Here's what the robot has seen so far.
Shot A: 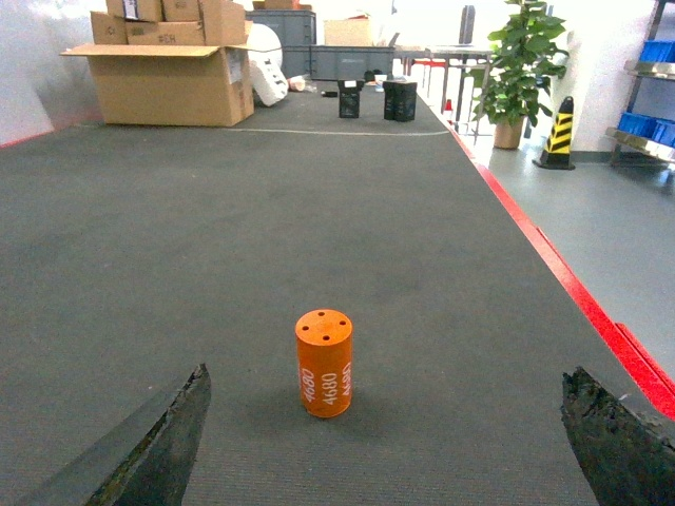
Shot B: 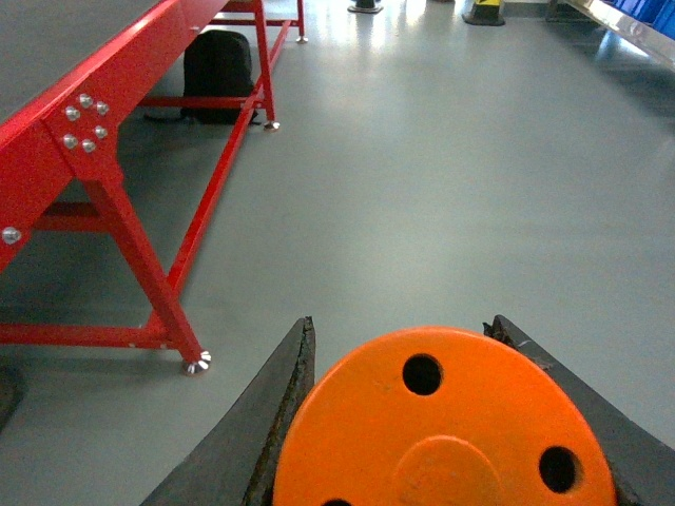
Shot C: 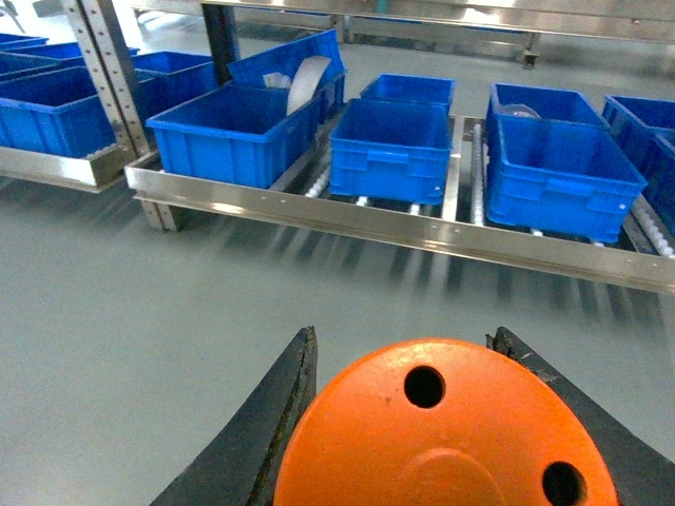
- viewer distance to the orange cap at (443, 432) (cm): 6.2
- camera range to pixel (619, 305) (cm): 132.0
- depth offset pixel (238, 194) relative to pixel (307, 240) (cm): -38.4
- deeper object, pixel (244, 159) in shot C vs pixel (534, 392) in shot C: pixel (244, 159) in shot C
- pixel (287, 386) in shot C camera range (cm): 7.6
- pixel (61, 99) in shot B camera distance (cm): 56.2
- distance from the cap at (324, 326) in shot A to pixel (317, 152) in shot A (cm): 87.0
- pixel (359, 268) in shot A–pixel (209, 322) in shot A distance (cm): 20.8
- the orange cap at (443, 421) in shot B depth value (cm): 6.2
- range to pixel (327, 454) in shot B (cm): 6.1
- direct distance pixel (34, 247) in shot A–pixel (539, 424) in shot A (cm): 69.1
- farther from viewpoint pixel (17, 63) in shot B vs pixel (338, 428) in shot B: pixel (17, 63) in shot B
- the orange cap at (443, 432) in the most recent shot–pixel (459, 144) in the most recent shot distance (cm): 154.9
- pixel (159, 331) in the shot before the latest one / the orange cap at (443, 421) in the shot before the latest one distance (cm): 113.2
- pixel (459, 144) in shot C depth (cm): 149.2
